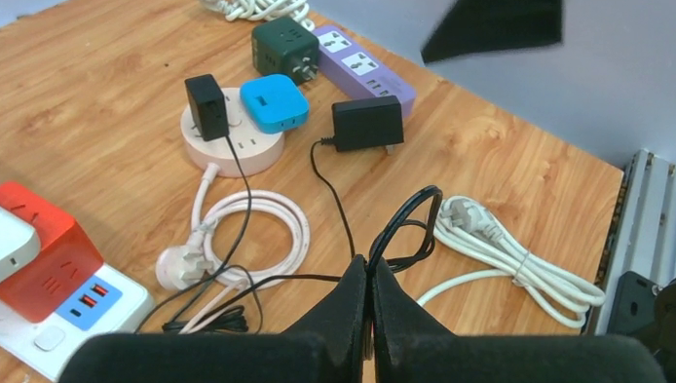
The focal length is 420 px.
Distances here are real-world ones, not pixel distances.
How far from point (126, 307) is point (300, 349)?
1.064ft

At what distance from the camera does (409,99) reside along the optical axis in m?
0.488

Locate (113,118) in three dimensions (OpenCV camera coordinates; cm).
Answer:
(-23.2, -7.6, 45.9)

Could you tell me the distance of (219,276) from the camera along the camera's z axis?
0.354 metres

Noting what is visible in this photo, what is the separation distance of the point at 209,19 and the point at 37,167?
28.7cm

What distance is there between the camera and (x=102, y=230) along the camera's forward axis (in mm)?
381

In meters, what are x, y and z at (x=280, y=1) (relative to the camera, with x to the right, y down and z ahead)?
(-0.074, -0.246, 0.564)

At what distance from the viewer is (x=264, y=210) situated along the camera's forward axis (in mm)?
400

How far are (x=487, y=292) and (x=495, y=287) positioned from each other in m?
0.011

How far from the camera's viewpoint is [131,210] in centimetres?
39.6

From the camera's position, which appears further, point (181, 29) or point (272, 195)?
point (181, 29)

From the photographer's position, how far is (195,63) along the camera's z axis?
0.525 metres

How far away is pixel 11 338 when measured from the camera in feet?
0.961

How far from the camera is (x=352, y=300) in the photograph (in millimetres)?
100

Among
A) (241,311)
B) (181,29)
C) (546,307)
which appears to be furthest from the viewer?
(181,29)

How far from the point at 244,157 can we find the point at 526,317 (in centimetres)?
30.4

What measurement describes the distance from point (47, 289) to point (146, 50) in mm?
336

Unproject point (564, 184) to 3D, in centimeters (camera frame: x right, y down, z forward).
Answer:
(26.7, -0.8, 47.6)

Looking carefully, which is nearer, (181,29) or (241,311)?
(241,311)

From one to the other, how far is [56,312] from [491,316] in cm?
34.4

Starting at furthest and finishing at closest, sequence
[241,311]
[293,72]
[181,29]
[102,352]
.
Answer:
1. [181,29]
2. [293,72]
3. [241,311]
4. [102,352]

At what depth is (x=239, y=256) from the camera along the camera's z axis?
37.9cm

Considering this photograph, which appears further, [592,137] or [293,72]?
[592,137]
